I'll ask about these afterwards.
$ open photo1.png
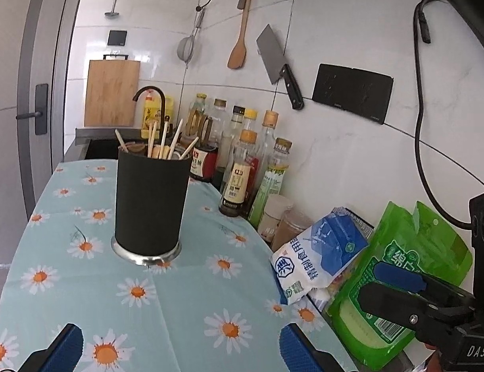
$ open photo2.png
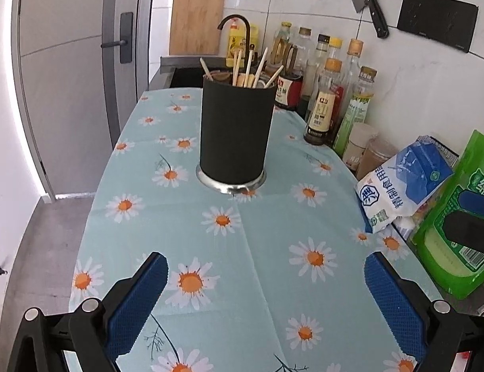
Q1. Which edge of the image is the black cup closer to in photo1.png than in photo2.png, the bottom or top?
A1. Bottom

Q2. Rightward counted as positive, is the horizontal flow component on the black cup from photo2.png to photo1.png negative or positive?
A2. Negative

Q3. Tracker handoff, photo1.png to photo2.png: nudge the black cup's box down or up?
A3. Up

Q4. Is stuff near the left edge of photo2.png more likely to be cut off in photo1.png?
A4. Yes

